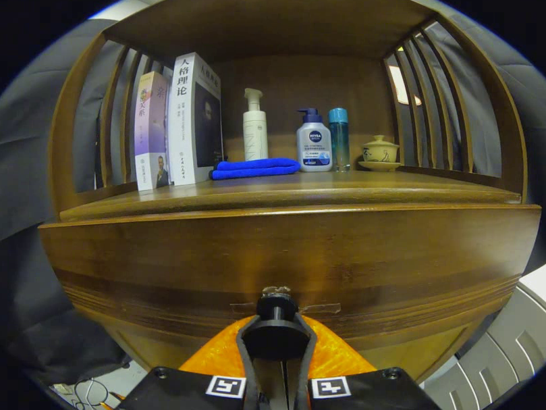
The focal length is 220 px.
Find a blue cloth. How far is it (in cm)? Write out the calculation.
Pixel: (266, 166)
Endpoints: (211, 171), (299, 164)
Size in the image = √((299 - 211)² + (171 - 164)²) = 88 px
True size ≈ 13.7 cm
Depth = focal length × true size / size in the image = 220 × 13.7 / 88 = 34.2 cm
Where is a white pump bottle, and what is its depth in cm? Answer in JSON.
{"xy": [254, 130], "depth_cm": 35.0}
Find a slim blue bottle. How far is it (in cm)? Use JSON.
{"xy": [339, 125], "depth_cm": 35.0}
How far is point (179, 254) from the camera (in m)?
0.156
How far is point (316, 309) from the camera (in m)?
0.164
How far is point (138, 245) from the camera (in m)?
0.156
